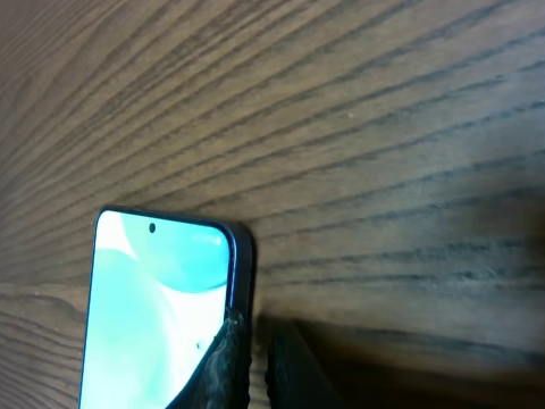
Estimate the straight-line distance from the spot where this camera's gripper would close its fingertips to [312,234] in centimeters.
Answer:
2.9

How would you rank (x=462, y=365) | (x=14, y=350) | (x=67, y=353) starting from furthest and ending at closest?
(x=14, y=350), (x=67, y=353), (x=462, y=365)

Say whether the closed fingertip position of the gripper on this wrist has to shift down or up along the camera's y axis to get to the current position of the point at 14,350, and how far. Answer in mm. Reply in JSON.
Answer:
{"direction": "down", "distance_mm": 45}

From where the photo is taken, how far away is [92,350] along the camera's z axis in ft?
0.447

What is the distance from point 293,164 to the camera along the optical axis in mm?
102

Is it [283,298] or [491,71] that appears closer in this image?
[491,71]

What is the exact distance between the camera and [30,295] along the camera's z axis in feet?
0.627

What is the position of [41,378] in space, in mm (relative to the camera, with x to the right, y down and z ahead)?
(-113, 85, 178)

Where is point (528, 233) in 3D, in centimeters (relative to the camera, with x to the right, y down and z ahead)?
(4.9, 0.6, 7.0)

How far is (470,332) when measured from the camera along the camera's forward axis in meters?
0.075

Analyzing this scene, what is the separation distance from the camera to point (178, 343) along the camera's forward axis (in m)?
0.110

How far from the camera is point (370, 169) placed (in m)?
0.089

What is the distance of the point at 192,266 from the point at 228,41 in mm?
73

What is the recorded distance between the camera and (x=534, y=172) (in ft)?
0.231

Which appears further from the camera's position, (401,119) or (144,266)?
(144,266)

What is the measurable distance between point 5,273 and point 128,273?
0.452 ft

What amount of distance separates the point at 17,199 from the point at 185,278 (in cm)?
15.7

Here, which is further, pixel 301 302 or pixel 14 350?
pixel 14 350

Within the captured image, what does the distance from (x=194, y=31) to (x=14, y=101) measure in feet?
0.518

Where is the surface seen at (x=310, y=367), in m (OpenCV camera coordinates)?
(0.007, 0.030, 0.067)

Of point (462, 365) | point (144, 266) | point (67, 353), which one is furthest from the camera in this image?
point (67, 353)

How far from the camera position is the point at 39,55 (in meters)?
0.203

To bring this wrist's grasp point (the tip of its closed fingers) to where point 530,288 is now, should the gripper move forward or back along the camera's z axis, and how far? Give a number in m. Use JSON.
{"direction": "back", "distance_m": 0.025}

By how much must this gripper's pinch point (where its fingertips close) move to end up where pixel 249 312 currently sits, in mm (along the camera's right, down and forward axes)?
(-5, -3, 12)

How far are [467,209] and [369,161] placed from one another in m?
0.024

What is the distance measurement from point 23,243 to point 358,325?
19.3cm

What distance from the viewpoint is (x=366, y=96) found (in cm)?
9.1
